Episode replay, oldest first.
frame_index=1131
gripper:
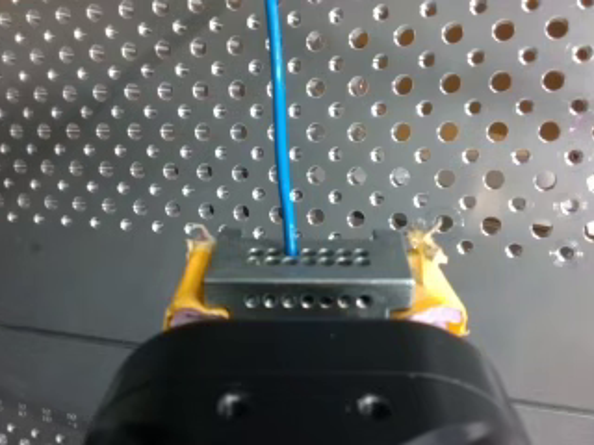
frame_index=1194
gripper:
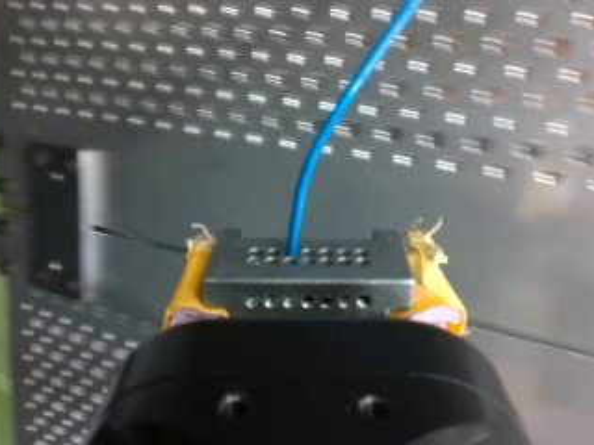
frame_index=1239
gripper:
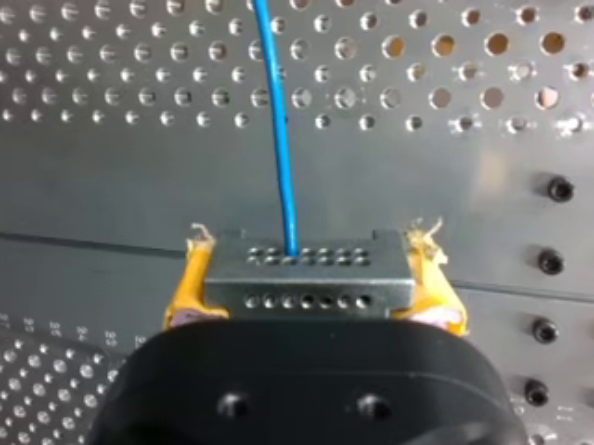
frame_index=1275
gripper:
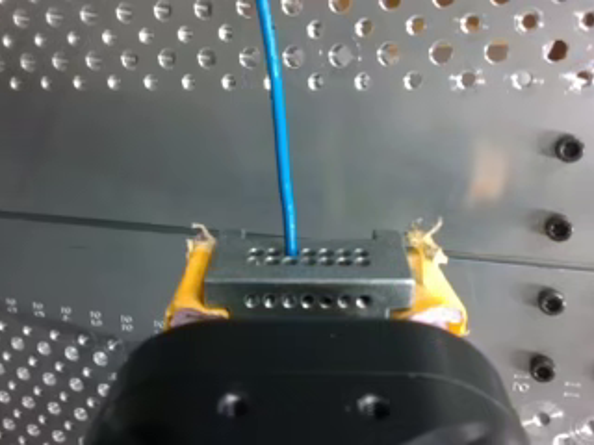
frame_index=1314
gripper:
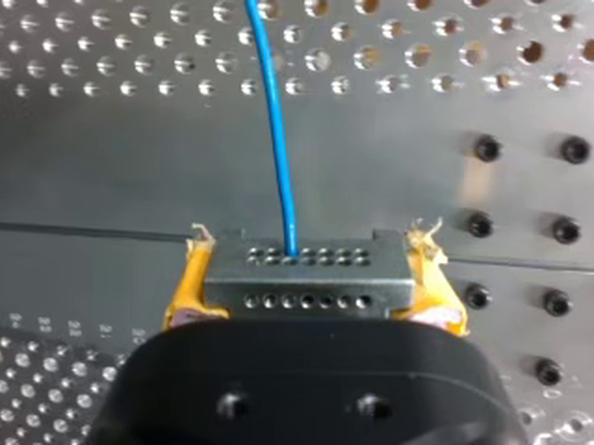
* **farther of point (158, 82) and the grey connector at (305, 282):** Point (158, 82).
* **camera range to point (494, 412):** 0.07 m.
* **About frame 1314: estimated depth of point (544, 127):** 0.21 m.
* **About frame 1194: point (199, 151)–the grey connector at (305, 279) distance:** 0.21 m.
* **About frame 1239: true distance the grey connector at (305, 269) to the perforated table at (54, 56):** 0.24 m.
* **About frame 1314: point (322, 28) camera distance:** 0.22 m.
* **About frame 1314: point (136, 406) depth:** 0.07 m.
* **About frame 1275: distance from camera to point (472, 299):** 0.23 m.
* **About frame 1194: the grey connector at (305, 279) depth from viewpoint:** 0.11 m.
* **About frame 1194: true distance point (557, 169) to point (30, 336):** 0.36 m.
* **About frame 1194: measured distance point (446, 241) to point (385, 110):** 0.07 m.
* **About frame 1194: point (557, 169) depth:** 0.22 m.
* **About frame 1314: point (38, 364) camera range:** 0.32 m.
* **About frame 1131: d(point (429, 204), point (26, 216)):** 0.24 m.
